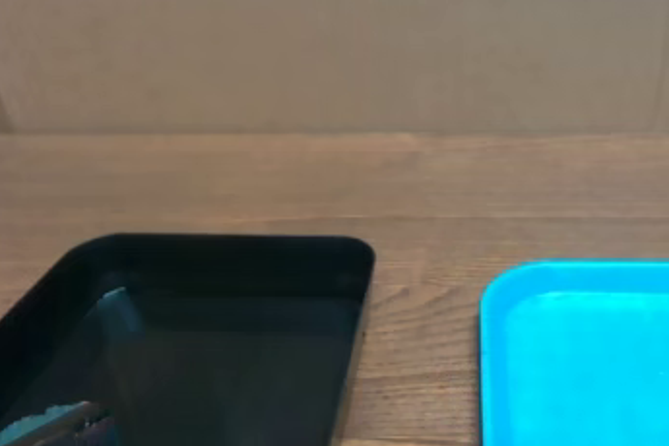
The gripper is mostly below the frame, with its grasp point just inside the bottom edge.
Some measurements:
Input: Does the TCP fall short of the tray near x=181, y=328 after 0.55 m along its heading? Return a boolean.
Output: false
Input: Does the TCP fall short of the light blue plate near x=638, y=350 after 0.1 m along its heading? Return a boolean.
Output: true
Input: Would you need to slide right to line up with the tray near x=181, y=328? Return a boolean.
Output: false
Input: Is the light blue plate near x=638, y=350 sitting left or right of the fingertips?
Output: right
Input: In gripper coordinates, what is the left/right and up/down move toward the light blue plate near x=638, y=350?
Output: 0.116 m right, then 0.146 m down
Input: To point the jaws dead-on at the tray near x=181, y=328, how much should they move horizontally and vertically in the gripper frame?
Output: 0.146 m left, then 0.149 m down
